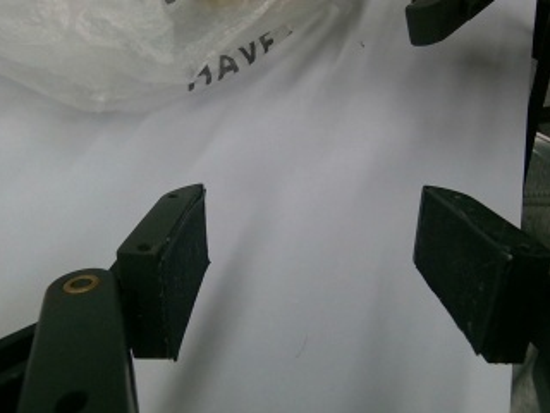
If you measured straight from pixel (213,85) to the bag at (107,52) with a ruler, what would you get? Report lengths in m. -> I'd say 0.061 m.
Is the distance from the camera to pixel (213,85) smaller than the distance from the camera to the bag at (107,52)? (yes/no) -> No
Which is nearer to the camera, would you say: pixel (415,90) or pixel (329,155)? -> Looks like pixel (329,155).
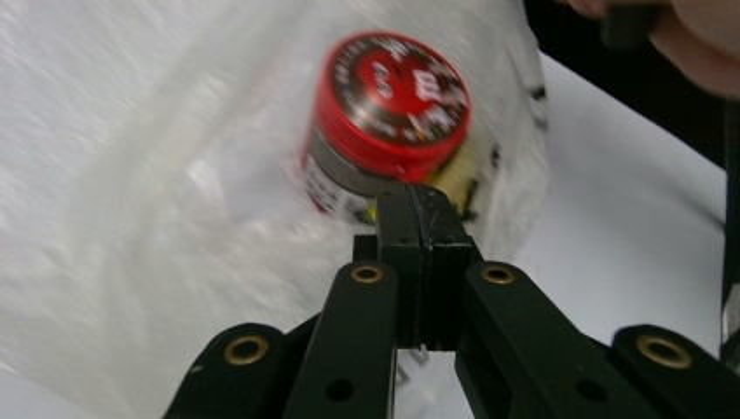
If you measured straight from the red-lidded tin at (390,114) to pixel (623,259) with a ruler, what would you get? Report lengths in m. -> I'd say 0.197 m.
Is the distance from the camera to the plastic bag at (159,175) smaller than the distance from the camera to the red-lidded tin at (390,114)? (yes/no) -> No
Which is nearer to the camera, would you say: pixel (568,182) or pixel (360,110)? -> Looks like pixel (360,110).
